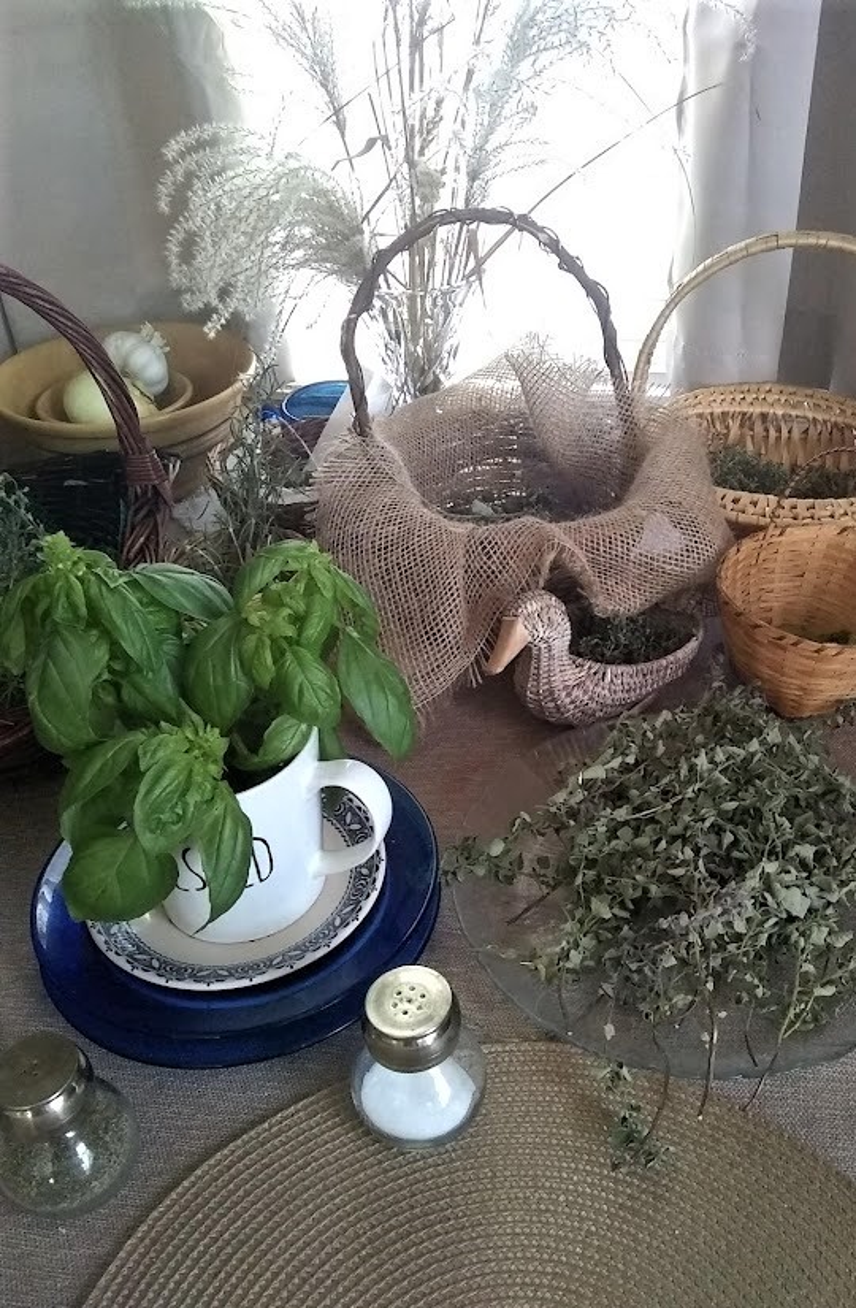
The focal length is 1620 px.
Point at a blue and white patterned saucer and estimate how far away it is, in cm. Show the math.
Position in the image: (268, 953)
Edges: (135, 975), (385, 871)
Size in the image = sqrt((385 - 135)**2 + (975 - 871)**2) = 271 px
Actual size ~ 14.8 cm
Depth = focal length * actual size / size in the image = 1620 * 14.8 / 271 = 88.5 cm
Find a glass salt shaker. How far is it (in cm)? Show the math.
Position in the image: (416, 1061)
Edges: (409, 966), (422, 1148)
Size in the image = sqrt((422 - 409)**2 + (1148 - 966)**2) = 182 px
Actual size ~ 9.2 cm
Depth = focal length * actual size / size in the image = 1620 * 9.2 / 182 = 81.9 cm
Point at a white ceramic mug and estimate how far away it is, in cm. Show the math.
Position in the image: (282, 849)
Edges: (187, 934), (368, 766)
Size in the image = sqrt((368 - 187)**2 + (934 - 766)**2) = 247 px
Actual size ~ 13.1 cm
Depth = focal length * actual size / size in the image = 1620 * 13.1 / 247 = 85.9 cm
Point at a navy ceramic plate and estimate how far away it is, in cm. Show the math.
Position in the image: (244, 1009)
Edges: (64, 1015), (435, 920)
Size in the image = sqrt((435 - 64)**2 + (1015 - 920)**2) = 383 px
Actual size ~ 20.5 cm
Depth = focal length * actual size / size in the image = 1620 * 20.5 / 383 = 86.7 cm
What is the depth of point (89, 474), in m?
1.226
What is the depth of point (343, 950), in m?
0.880
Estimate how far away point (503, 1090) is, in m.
0.841
